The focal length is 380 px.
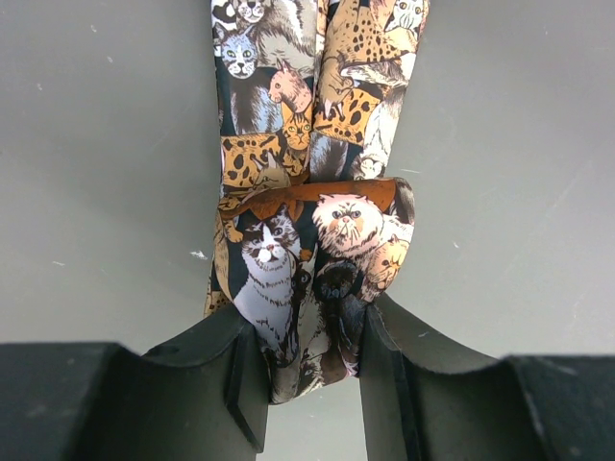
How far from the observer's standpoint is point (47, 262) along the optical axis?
0.152m

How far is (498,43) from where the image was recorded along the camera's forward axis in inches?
5.08

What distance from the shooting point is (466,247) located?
15.3 cm

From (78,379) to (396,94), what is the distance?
120mm

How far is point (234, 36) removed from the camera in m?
0.119

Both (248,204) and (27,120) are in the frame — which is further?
(27,120)

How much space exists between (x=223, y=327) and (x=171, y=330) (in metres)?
0.086

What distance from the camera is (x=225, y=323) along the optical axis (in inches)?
3.64

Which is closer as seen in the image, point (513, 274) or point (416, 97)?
point (416, 97)

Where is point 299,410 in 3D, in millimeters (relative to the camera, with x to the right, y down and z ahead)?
(-6, 85, 177)

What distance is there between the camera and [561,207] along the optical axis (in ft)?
0.486

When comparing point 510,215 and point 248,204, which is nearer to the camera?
point 248,204

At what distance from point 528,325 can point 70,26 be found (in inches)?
8.39

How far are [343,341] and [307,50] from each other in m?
0.095

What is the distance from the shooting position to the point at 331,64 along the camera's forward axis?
12.4 centimetres

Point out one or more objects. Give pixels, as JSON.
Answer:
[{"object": "cat-print tie", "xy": [288, 144]}]

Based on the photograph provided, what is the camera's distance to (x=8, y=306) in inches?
6.22

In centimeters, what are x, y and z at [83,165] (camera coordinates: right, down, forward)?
(-8.6, -2.5, 14.0)
